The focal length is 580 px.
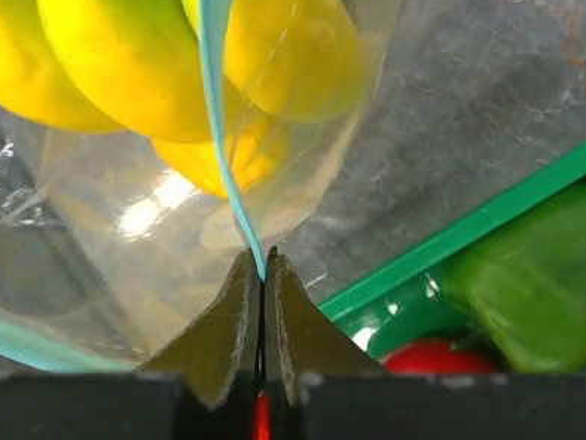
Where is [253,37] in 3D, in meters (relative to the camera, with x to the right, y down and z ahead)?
(-0.011, -0.053, 0.164)

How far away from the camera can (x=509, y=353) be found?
257 millimetres

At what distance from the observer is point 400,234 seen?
33.2 cm

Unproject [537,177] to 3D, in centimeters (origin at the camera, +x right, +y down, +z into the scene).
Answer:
(10.7, -1.9, 25.6)

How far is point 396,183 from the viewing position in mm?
330

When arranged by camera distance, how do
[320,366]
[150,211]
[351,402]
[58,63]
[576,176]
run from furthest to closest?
[150,211]
[576,176]
[58,63]
[320,366]
[351,402]

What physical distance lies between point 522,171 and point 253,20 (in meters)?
0.207

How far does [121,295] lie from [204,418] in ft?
1.130

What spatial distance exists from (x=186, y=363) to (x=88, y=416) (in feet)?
0.159

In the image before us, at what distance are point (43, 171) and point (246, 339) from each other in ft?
1.080

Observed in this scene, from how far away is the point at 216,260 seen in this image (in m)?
0.353

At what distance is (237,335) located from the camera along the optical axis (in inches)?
3.64

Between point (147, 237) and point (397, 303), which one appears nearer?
point (397, 303)

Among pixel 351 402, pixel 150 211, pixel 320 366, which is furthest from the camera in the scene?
pixel 150 211

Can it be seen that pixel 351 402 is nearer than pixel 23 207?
Yes

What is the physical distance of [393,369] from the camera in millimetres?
286

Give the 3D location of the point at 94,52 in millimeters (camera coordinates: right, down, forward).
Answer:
(-51, -43, 144)

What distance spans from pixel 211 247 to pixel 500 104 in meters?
0.184

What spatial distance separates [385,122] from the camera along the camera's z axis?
32.7 centimetres

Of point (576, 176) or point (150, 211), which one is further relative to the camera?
point (150, 211)

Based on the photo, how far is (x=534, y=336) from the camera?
0.252 meters

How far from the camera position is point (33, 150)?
1.234 ft

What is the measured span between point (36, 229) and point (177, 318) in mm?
113
